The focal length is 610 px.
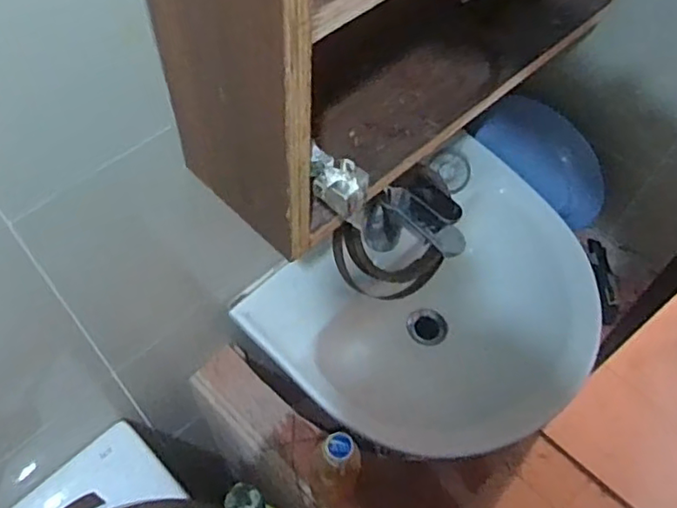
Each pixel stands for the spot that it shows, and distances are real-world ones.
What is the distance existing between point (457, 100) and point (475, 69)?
0.048 m

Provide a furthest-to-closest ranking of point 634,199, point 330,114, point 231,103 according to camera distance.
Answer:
point 634,199
point 330,114
point 231,103

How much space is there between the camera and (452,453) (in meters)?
0.796

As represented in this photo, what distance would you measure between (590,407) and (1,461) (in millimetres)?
1310

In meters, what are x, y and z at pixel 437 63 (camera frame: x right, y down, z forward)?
(0.099, -0.192, 0.615)

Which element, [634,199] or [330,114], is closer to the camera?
[330,114]

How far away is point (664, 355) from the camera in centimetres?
171.0

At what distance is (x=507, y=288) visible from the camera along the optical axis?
92.3cm

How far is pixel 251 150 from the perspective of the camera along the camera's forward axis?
43.5cm

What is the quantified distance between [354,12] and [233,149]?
0.151 meters

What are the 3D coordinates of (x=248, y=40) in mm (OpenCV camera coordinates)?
(-51, -120, 345)

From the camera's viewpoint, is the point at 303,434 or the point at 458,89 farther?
the point at 303,434

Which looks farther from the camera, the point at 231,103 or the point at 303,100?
the point at 231,103

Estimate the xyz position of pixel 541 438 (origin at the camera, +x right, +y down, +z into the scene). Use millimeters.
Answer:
(508, 463, 1530)

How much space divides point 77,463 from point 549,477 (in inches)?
45.43

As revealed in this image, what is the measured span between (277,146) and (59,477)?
22.90 inches

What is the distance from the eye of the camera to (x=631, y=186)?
94.3cm

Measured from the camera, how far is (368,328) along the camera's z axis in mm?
934

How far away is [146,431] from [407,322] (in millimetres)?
409

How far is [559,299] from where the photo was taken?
898 mm

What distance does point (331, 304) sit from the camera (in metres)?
0.819

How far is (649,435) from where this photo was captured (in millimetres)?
1488

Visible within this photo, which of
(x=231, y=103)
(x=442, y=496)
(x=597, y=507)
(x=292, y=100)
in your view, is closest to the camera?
(x=292, y=100)
